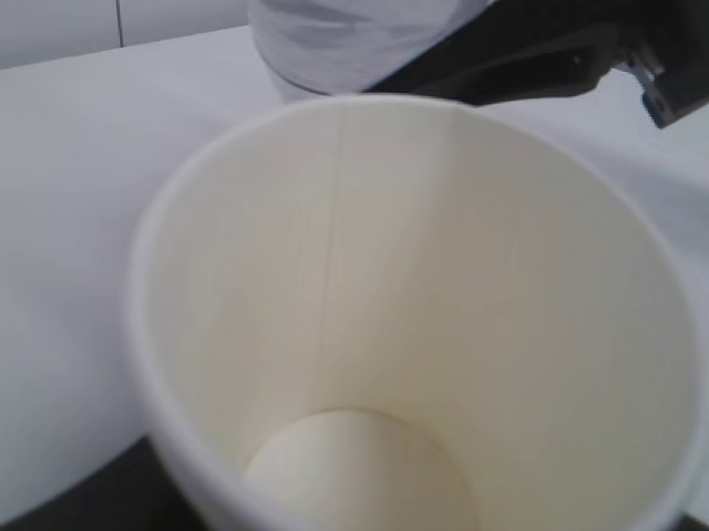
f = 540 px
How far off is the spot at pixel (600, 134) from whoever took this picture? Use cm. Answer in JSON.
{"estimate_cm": 39.4}
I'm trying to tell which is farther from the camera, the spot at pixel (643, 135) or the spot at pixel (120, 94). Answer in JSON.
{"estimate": "spot at pixel (643, 135)"}
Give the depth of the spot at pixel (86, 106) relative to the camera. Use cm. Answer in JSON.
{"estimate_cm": 30.6}
